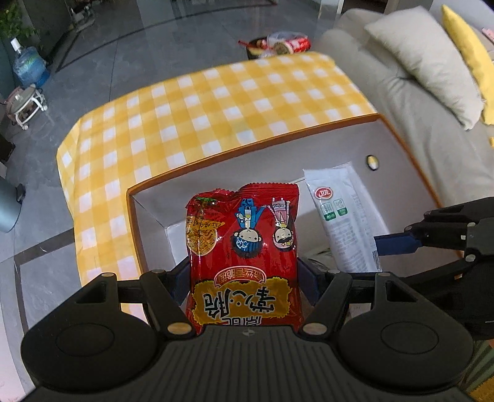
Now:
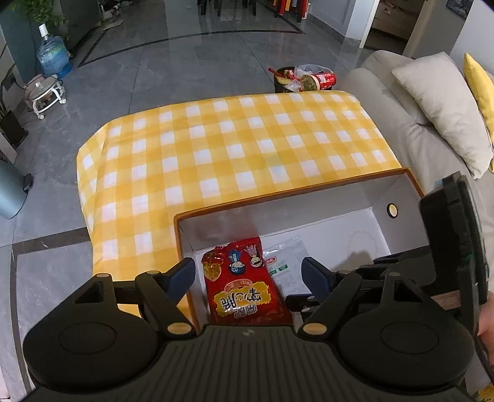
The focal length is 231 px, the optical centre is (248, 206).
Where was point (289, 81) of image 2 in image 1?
[262, 51]
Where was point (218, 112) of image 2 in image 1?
[182, 89]
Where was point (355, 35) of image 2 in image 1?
[331, 2]
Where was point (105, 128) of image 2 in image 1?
[78, 124]
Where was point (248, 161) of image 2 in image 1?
[214, 130]
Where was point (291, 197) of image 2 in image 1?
[244, 154]
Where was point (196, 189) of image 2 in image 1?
[163, 165]
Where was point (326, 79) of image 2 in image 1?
[300, 45]
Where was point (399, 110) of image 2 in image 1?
[378, 65]
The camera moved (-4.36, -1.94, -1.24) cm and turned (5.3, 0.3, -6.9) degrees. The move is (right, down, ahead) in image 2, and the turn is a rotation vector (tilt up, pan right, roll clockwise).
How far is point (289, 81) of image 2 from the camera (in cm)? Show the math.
Same point in image 1: (262, 51)
Lens distortion: too large to triangulate
Estimated depth ≈ 79.5 cm
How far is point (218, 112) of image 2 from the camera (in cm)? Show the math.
Same point in image 1: (182, 89)
Lens distortion: too large to triangulate
Estimated depth ≈ 43.0 cm
